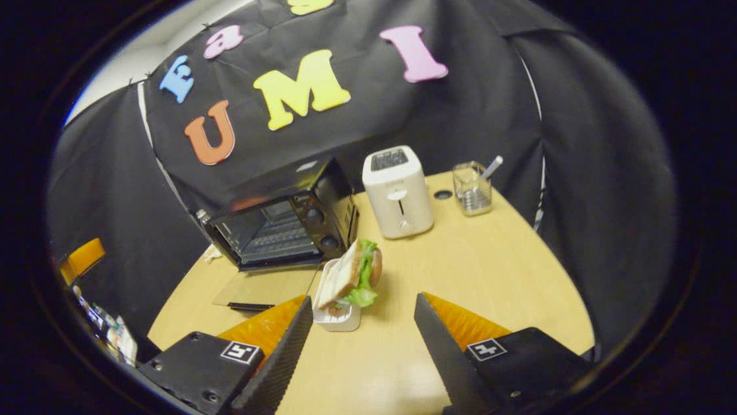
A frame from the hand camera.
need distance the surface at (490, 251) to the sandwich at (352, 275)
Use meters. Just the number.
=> 0.273
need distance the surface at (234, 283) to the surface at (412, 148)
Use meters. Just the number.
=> 0.804
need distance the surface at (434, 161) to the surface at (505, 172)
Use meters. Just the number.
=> 0.349
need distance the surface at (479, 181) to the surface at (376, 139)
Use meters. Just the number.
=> 0.467
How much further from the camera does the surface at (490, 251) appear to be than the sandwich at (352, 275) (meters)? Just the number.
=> 0.103
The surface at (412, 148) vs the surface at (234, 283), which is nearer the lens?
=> surface at (234, 283)
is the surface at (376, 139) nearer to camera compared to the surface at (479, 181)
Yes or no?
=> no
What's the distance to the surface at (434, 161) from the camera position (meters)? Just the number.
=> 0.785
